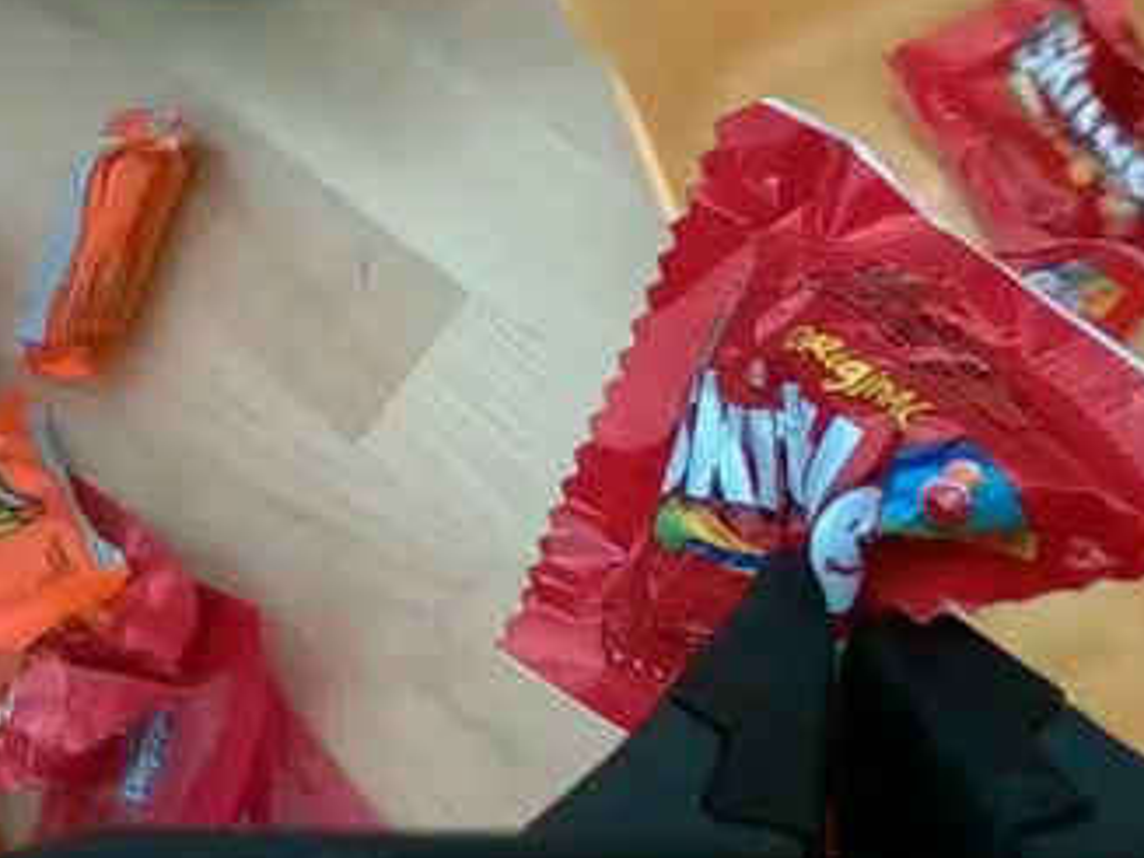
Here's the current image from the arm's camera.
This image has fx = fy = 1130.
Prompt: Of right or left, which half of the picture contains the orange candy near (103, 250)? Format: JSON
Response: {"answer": "left"}

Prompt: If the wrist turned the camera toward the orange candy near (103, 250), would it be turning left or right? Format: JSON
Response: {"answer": "left"}

